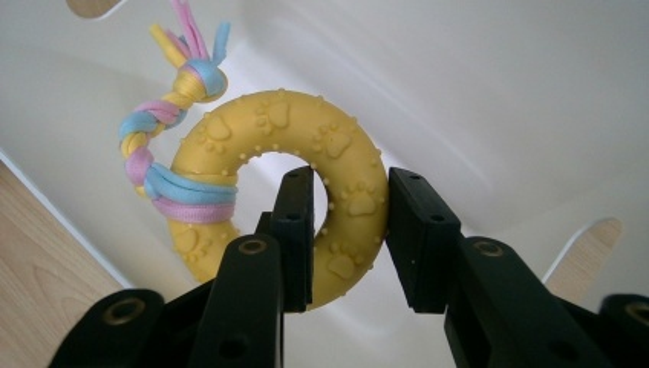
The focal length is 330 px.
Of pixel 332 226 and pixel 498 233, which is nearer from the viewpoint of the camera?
pixel 332 226

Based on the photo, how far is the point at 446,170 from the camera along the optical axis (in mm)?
243

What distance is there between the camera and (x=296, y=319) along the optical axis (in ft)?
0.741

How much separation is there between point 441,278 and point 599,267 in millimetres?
238

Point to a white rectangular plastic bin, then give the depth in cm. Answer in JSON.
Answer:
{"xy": [496, 98], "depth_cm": 19.6}

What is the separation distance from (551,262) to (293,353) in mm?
194

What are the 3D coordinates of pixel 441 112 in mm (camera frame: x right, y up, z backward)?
(84, 51, -235)

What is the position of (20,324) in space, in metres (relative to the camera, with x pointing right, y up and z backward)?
(-0.203, -0.093, -0.222)

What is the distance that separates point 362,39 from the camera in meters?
0.239

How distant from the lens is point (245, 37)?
0.258 m

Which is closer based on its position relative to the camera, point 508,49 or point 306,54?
point 508,49

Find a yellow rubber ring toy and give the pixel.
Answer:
(337,161)

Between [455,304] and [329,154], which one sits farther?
[329,154]

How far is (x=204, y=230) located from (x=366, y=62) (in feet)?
0.645

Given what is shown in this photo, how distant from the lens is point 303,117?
3.76 inches

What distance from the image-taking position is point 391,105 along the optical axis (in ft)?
0.822

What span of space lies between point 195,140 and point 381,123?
0.176 meters

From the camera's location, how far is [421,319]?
0.745 ft

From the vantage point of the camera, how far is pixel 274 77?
0.259m
